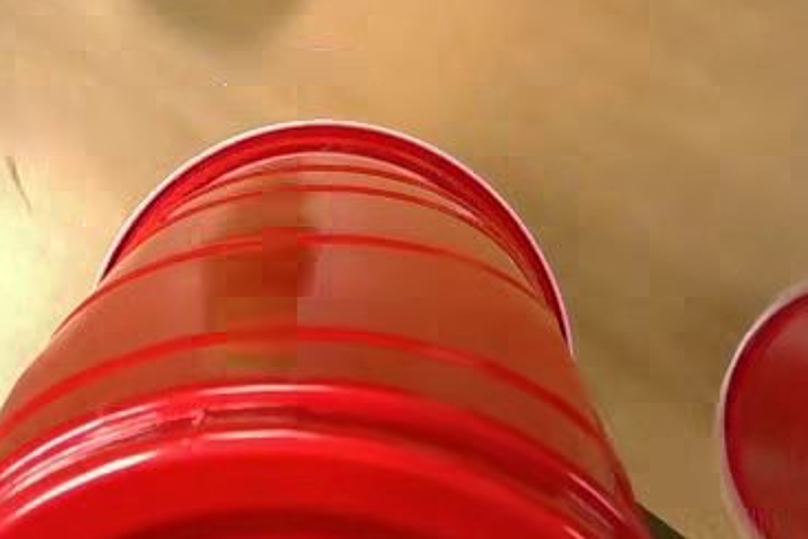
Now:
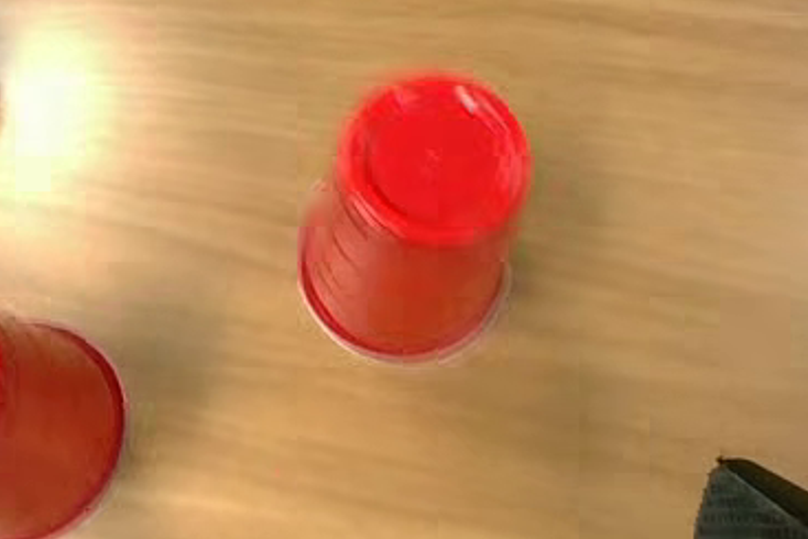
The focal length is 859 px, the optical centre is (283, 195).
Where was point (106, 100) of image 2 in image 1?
[492, 17]
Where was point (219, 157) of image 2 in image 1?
[646, 169]
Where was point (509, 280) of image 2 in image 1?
out of view
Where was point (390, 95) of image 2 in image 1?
out of view
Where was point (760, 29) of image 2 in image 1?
out of view
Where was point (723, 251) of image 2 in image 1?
out of view
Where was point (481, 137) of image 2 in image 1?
out of view
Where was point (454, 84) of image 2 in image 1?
out of view
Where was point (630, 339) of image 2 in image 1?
out of view
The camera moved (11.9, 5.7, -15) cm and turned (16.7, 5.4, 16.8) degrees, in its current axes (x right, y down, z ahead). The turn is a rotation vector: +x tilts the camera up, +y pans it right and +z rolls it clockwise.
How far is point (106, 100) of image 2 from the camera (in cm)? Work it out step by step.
Same point in image 1: (492, 17)
Lens distortion: small
With the camera's turn undone = (492, 17) rotated by (-16.7, -5.4, -16.8) degrees = (383, 229)
Parallax in x = 383 − 106 = 277 px
Pixels from centre = 383 − 283 = 100 px
Depth = (focal length × move right − pixels from centre × move ahead) / parallax = (859 × 11.9 − 100 × (-15)) / 277 = (10222.1 − (-1500)) / 277 = 11722.1 / 277 = 42.3 cm
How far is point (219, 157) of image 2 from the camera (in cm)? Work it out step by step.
Same point in image 1: (646, 169)
Lens distortion: small
With the camera's turn undone = (646, 169) rotated by (-16.7, -5.4, -16.8) degrees = (574, 325)
Parallax in x = 574 − 219 = 355 px
Pixels from centre = 574 − 283 = 291 px
Depth = (focal length × move right − pixels from centre × move ahead) / parallax = (859 × 11.9 − 291 × (-15)) / 355 = (10222.1 − (-4365)) / 355 = 14587.1 / 355 = 41.1 cm
